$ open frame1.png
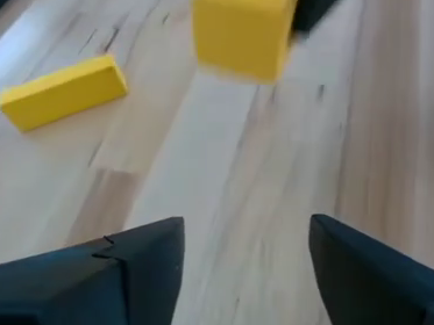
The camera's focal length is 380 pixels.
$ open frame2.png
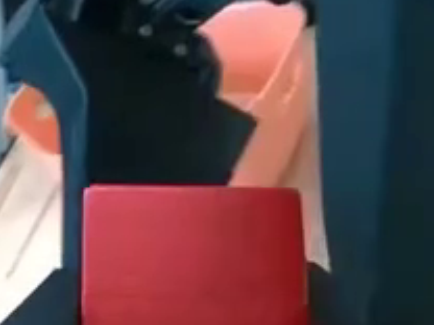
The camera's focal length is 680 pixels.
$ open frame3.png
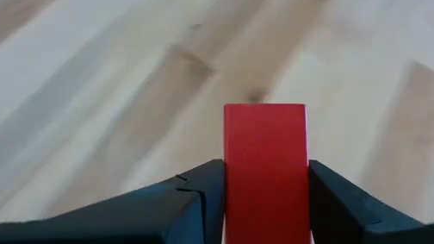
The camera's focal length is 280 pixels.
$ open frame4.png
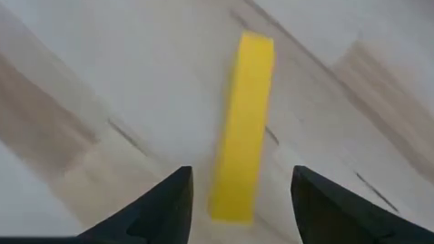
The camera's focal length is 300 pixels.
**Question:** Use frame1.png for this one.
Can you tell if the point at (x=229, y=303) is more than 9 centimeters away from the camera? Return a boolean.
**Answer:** true

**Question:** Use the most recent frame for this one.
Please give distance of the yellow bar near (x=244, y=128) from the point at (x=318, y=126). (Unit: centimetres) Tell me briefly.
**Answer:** That's roughly 4.7 centimeters.

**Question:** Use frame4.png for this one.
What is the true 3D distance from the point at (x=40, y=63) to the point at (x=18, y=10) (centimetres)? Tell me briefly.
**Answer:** It comes to 2.9 centimeters.

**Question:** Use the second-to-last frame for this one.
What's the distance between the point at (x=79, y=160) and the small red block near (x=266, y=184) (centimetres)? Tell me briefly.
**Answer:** Straight line: 13.6 centimeters.

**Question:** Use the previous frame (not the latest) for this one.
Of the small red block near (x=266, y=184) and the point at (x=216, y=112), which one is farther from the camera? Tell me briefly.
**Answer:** The point at (x=216, y=112).

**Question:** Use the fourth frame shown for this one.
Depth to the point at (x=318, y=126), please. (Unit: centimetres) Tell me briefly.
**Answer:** The depth is 13.9 centimeters.

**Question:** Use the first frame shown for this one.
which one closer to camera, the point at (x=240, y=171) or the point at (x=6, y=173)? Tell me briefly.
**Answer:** Should be the point at (x=240, y=171).

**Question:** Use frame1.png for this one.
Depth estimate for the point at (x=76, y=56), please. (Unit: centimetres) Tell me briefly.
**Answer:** Somewhere near 28.3 centimeters.

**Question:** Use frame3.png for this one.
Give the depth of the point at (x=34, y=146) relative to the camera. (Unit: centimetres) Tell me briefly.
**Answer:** Its depth is about 18.2 centimeters.

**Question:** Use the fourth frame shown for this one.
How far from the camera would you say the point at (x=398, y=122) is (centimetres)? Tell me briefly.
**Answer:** That's 14.3 centimeters.

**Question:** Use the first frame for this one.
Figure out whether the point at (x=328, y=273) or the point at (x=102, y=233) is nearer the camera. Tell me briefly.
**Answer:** The point at (x=328, y=273) is closer to the camera.

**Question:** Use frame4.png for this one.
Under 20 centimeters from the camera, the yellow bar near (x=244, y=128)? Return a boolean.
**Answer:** true

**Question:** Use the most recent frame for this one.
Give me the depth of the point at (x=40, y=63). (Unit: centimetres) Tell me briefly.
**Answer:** 13.4 centimeters from the camera.

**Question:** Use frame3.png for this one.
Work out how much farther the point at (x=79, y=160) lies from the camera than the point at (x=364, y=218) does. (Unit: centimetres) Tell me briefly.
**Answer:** Approximately 12.1 centimeters.

